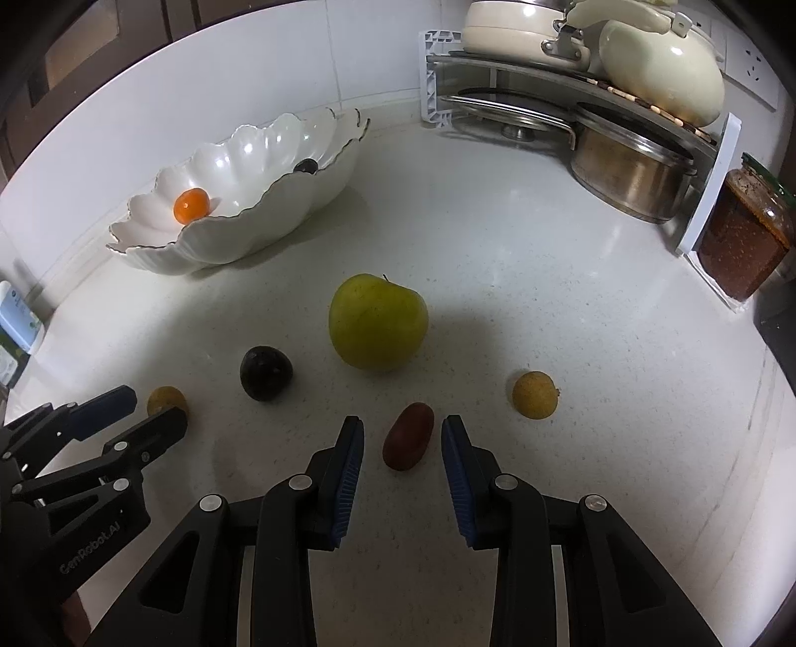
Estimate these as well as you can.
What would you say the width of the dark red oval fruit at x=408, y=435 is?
0.018 metres

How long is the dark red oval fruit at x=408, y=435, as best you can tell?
0.033 metres

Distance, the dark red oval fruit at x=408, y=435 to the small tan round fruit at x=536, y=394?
0.061 metres

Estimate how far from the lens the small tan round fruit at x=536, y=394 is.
0.131 metres

